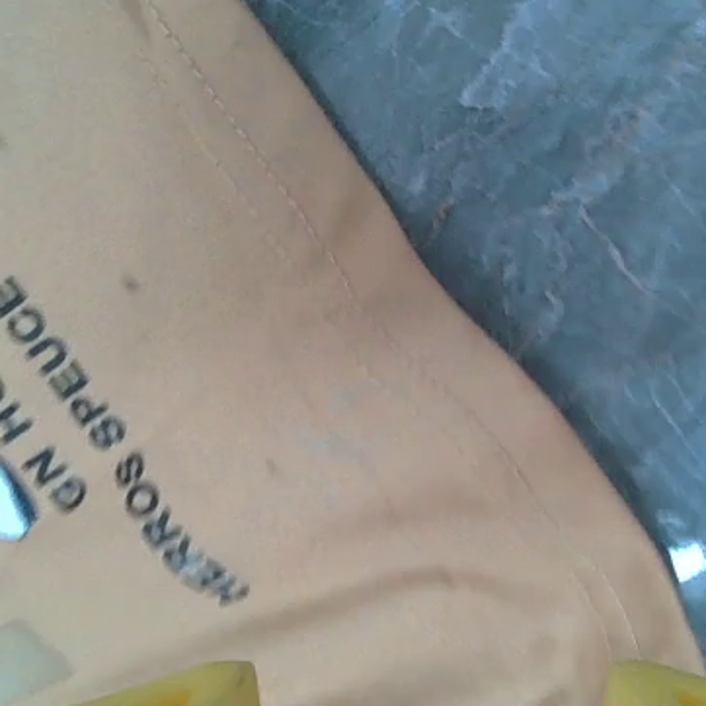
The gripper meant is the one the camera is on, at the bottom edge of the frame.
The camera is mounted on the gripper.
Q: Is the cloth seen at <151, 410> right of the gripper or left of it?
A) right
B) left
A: B
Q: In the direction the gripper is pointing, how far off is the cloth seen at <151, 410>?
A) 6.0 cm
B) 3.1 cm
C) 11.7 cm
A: A
